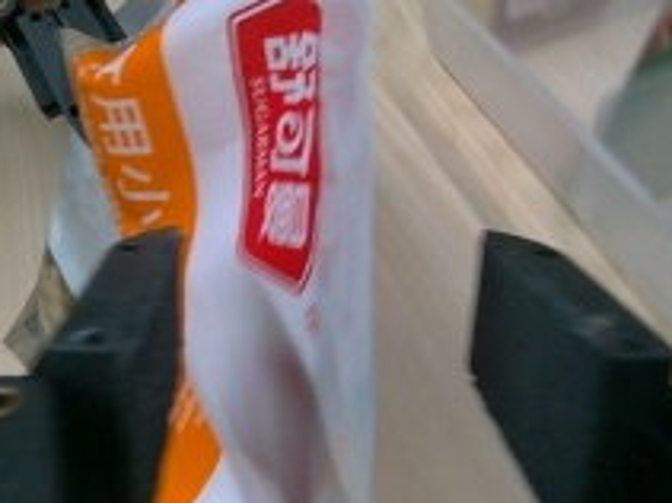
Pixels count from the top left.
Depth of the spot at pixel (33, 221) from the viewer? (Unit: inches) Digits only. 11.8
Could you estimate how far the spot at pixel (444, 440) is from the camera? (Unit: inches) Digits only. 8.5
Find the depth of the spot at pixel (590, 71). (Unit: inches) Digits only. 12.2
